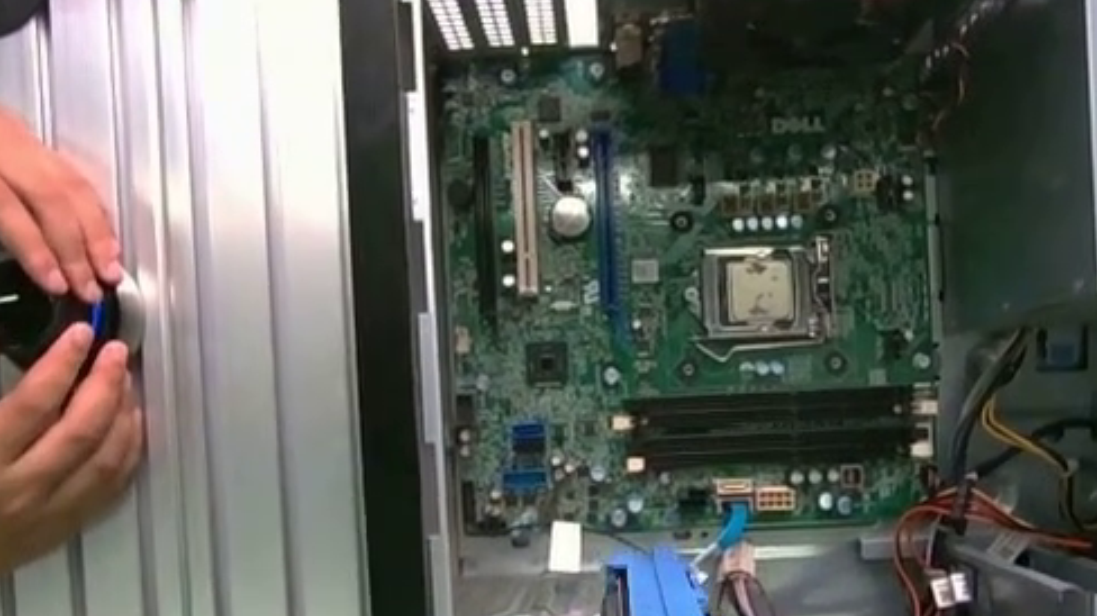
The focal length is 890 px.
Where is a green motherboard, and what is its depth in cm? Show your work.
Location: (693, 329)
Endpoints: (682, 98), (698, 525)
Span in the image = √((698 - 682)² + (525 - 98)²) = 427 px
Physical span ≈ 21.9 cm
Depth = focal length · physical span / span in the image = 890 · 21.9 / 427 = 45.6 cm
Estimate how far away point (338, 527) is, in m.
0.479
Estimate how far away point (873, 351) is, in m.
0.455
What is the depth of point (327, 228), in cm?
47.7
